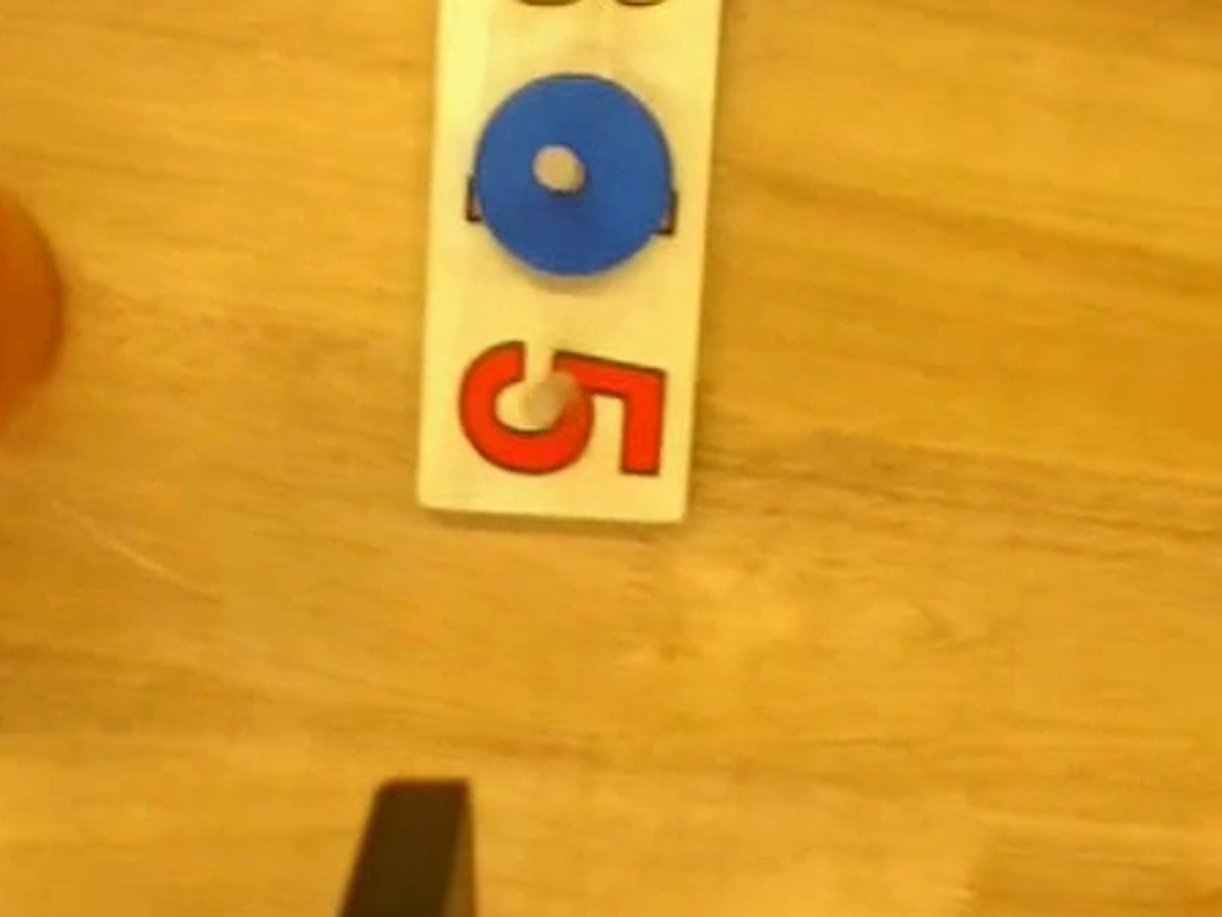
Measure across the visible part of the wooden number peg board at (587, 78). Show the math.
Actual size ≈ 5.6 cm
Edge pixels: (434, 72), (718, 84)
Size in the image = √((718 - 434)² + (84 - 72)²) = 284 px
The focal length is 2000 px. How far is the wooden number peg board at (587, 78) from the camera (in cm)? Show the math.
Depth = focal length × actual size / size in the image = 2000 × 5.6 / 284 = 39.4 cm
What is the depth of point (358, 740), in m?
0.427
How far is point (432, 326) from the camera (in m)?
0.404
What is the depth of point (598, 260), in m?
0.394
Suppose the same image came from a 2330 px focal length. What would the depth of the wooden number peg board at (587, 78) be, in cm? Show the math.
Depth = focal length × actual size / size in the image = 2330 × 5.6 / 284 = 45.9 cm
